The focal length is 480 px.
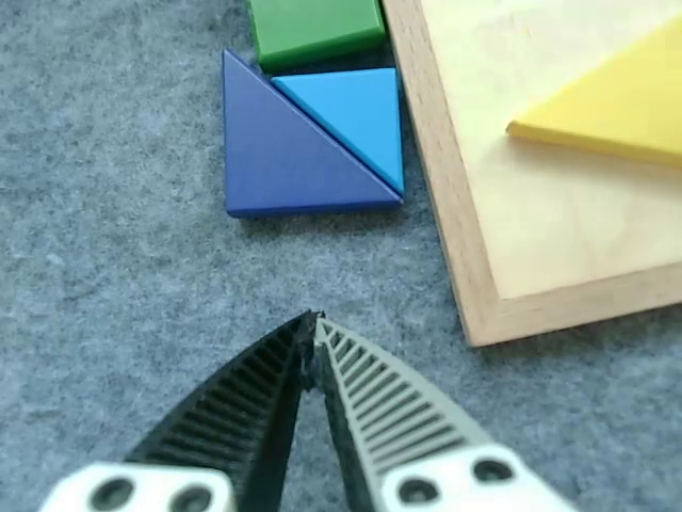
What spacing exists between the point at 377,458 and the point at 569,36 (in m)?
0.117

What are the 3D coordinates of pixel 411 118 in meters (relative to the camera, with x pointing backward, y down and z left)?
(-0.126, -0.036, -0.018)

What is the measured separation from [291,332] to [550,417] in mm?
70

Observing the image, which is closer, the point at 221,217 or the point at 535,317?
the point at 535,317

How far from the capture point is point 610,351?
12.3cm

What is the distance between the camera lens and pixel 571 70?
127mm

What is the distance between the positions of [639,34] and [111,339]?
16.7cm

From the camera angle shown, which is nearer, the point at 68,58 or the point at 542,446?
the point at 542,446

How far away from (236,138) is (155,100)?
0.033m

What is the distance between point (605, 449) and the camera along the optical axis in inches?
4.81

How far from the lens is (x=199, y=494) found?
0.228ft

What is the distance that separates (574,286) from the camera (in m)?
0.117

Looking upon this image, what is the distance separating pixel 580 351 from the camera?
0.408 ft

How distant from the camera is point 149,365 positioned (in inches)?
5.43

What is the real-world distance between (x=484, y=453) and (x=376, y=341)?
0.059 metres

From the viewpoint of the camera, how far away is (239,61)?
13.2cm

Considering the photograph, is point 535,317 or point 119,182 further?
point 119,182

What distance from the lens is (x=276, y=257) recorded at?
0.135m

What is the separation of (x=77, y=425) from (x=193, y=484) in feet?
0.296

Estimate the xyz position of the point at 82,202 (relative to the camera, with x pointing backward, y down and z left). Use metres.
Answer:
(-0.143, -0.016, 0.077)

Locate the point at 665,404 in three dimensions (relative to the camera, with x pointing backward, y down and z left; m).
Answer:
(-0.121, 0.037, -0.082)
